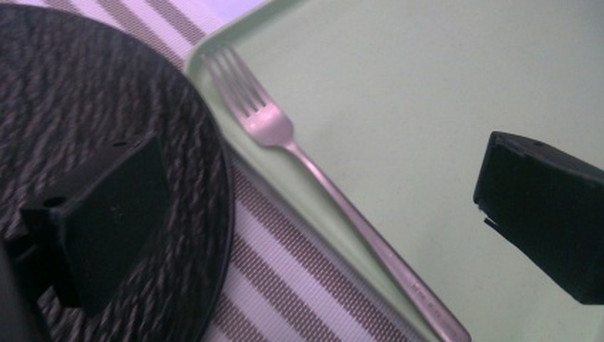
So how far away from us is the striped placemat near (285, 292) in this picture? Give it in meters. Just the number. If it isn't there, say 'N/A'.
0.145
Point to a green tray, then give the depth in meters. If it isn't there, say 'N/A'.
(440, 79), 0.203 meters
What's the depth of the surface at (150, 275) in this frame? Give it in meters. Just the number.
0.123
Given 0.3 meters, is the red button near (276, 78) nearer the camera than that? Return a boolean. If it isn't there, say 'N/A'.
N/A
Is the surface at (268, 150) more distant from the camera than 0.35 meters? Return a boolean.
False
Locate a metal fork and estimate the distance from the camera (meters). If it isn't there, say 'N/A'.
(268, 124), 0.172 meters
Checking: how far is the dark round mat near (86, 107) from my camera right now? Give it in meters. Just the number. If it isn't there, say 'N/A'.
0.147
